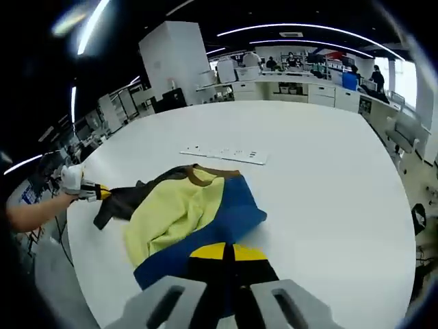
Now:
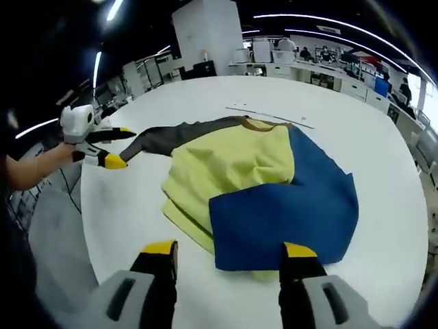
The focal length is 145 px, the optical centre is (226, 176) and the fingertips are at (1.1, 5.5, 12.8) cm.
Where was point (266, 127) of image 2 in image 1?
[209, 178]
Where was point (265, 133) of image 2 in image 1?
[203, 189]
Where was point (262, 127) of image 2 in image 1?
[205, 179]
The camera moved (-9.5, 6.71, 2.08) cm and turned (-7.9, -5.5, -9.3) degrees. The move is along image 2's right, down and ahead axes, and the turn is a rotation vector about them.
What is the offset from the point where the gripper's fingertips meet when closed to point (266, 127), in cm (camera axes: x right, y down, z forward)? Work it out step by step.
In image 1: (209, 178)
Lens distortion: too large to triangulate
Depth by eye ~ 31.6 cm
Right of the camera ~ 9.5 cm
Down from the camera ~ -11.7 cm
From the fingertips = (right, down, depth) - fingertips = (9.5, -11.7, 31.6) - (1.1, 5.5, 12.8) = (8.4, -17.2, 18.8) cm
Between the fingers? no
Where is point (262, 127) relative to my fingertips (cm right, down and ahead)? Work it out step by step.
In image 1: (205, 179)
Lens distortion: small
Without the rotation = (205, 179) rotated by (7.9, 5.5, 9.3) degrees = (220, 157)
Shift in x = 220 - 262 = -42 px
Pixels from centre = 220 - 226 = -6 px
Depth = (focal length * move right - pixels from centre * move ahead) / shift = (145 * (-9.5) - (-6) * 2.08) / (-42) = (-1377.5 - (-12.48)) / (-42) = -1365.02 / (-42) = 32.5 cm
Right of the camera ~ 8.7 cm
Down from the camera ~ -12.0 cm
From the fingertips = (right, down, depth) - fingertips = (8.7, -12.0, 32.5) - (1.1, 5.5, 12.8) = (7.6, -17.5, 19.7) cm
Between the fingers? no
